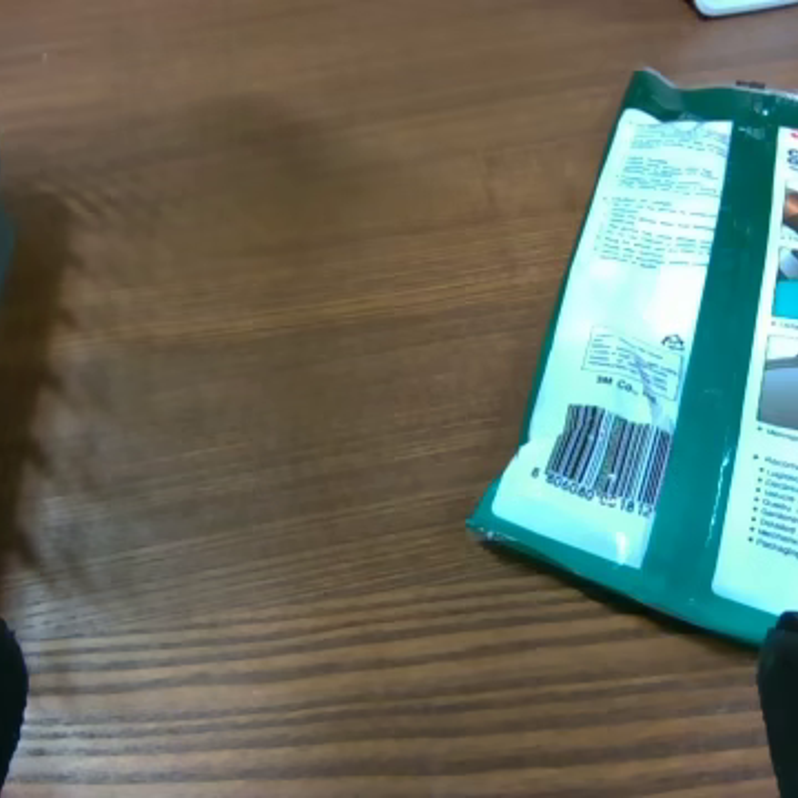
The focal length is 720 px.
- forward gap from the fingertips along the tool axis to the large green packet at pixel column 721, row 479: 4.8 inches.
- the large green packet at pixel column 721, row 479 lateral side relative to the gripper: Right.
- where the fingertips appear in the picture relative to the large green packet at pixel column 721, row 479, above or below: Below.
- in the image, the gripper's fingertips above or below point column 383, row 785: Above.
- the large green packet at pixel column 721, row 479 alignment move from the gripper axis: Right: 4.0 inches; down: 2.0 inches.
